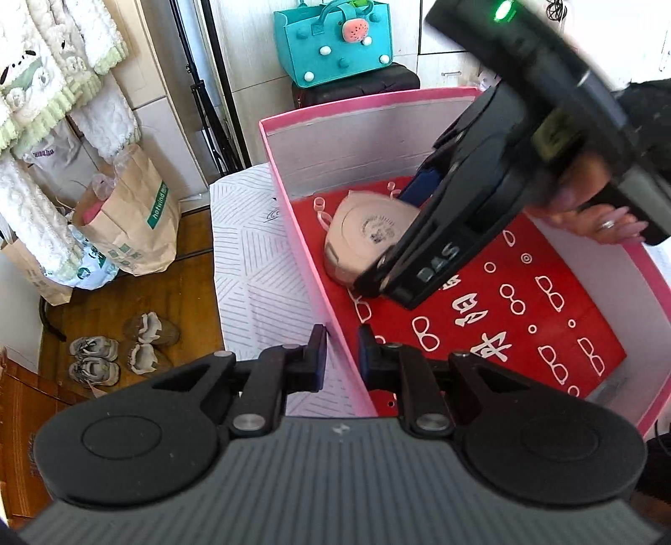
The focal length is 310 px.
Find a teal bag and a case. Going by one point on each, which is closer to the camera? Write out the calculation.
Teal bag: at (336, 42), depth ≈ 65.3 cm
Case: at (365, 239), depth ≈ 21.1 cm
Comparison: 21.1 < 65.3
Closer to the camera: case
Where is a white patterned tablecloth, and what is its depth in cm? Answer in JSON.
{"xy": [256, 277], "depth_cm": 25.5}
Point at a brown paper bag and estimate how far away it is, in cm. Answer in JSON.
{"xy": [134, 227], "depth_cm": 74.4}
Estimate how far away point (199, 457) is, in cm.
4.5
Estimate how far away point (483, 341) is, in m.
0.201
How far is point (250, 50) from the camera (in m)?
0.732
